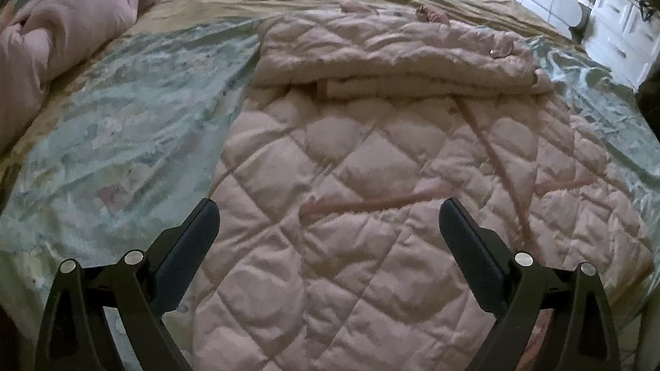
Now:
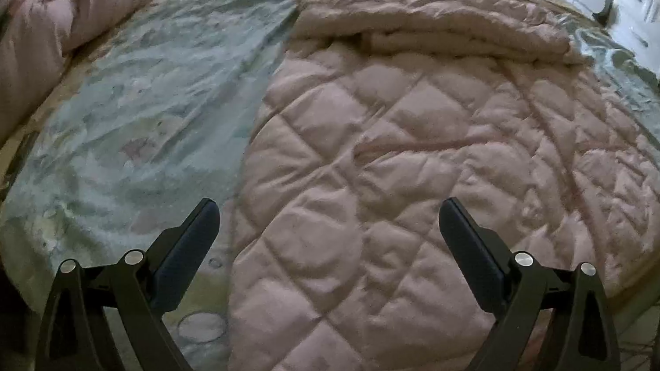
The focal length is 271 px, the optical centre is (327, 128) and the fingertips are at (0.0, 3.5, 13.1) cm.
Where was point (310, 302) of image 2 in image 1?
[259, 346]
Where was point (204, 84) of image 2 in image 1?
[169, 131]
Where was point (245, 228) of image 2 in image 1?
[204, 282]
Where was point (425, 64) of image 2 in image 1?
[379, 112]
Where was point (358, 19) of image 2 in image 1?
[313, 68]
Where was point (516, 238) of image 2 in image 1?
[453, 295]
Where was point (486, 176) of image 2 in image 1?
[427, 234]
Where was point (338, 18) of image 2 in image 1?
[294, 66]
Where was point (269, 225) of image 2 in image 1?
[223, 281]
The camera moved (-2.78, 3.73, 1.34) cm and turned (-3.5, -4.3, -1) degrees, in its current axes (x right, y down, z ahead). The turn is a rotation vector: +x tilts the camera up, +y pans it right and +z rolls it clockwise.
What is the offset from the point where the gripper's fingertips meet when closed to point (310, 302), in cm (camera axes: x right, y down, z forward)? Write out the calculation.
Same point in image 1: (259, 346)
Lens distortion: too large to triangulate
Depth by eye ≈ 12.8 cm
Right of the camera ≈ -1.0 cm
Down from the camera ≈ 9.7 cm
Offset = (right, down, depth) − fingertips = (-1.0, 9.7, 12.8) − (0.0, 3.5, 13.1) = (-1.0, 6.2, -0.3) cm
Between the fingers? no
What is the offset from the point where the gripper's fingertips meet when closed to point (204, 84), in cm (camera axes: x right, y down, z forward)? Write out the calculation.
Same point in image 1: (169, 131)
Lens distortion: too large to triangulate
Depth by eye ≈ 32.3 cm
Right of the camera ≈ -16.0 cm
Down from the camera ≈ -5.7 cm
Offset = (right, down, depth) − fingertips = (-16.0, -5.7, 32.3) − (0.0, 3.5, 13.1) = (-16.0, -9.2, 19.2) cm
Between the fingers? no
